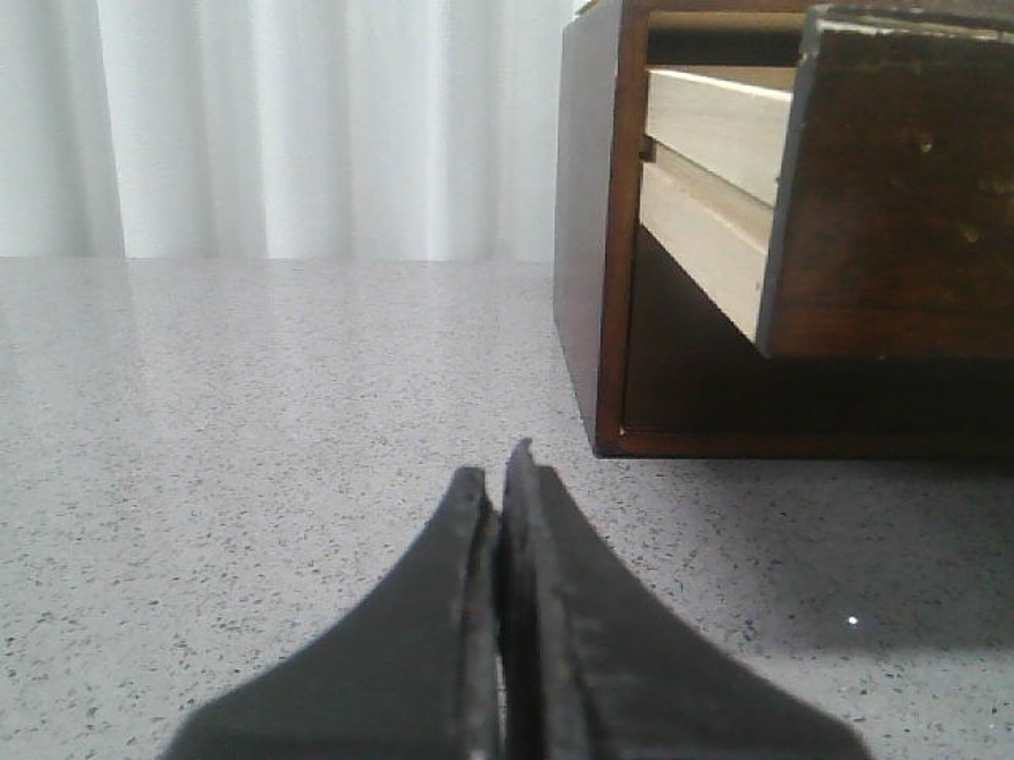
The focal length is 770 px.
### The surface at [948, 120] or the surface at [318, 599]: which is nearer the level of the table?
The surface at [318, 599].

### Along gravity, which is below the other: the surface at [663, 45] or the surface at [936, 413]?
The surface at [936, 413].

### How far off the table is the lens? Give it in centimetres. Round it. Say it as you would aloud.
Seventeen centimetres.

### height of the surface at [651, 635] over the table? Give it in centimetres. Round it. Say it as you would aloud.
Twelve centimetres.

